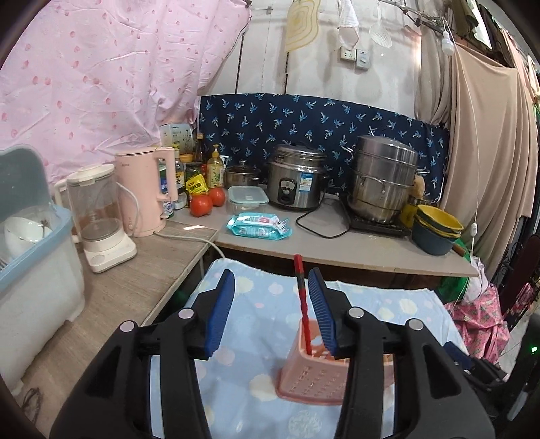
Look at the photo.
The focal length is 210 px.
Which of the point at <147, 241> or the point at <220, 96> is the shorter distance from the camera? the point at <147, 241>
Which is at less depth: the point at <267, 375> or the point at <395, 194>? the point at <267, 375>
Order the point at <128, 109> and the point at <300, 203> by distance to the camera: which is closest? the point at <128, 109>
How far does the point at <91, 231> lie from the point of view of this shot? 36.1 cm
